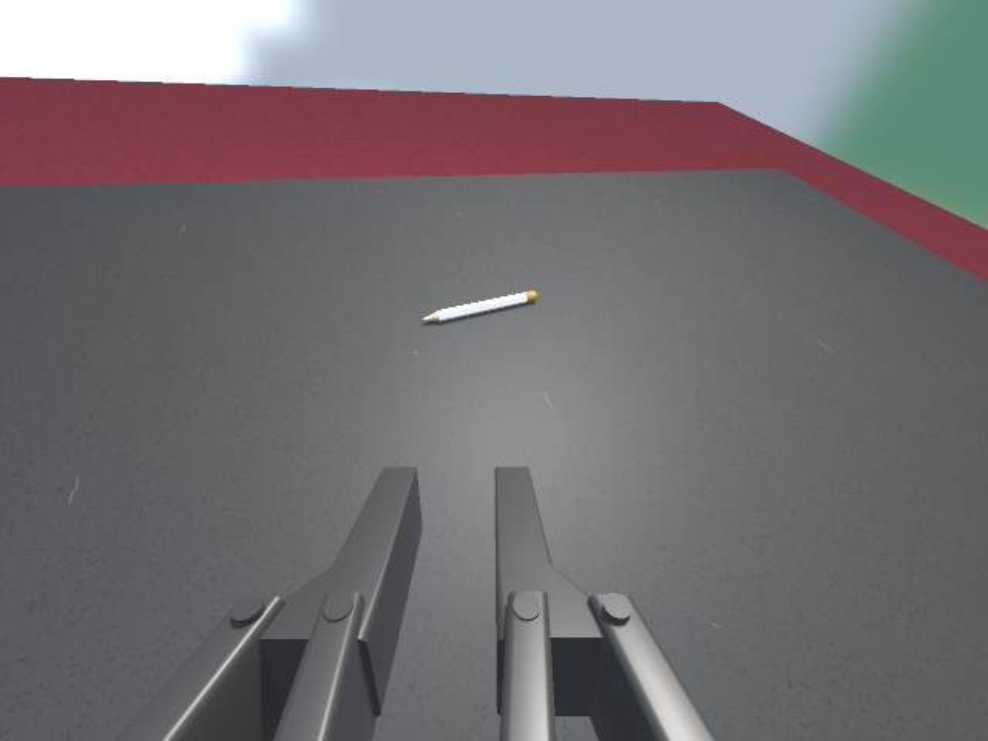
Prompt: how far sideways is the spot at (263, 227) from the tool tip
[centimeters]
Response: 23.8 cm left

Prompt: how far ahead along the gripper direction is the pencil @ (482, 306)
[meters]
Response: Approx. 0.259 m

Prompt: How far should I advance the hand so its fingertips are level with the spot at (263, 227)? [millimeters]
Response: Approx. 357 mm

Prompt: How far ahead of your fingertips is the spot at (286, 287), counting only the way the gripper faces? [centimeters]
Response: Approx. 27.0 cm

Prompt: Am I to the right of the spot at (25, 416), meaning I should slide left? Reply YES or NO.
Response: YES

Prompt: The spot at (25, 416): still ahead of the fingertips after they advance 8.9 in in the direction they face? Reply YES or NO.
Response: NO

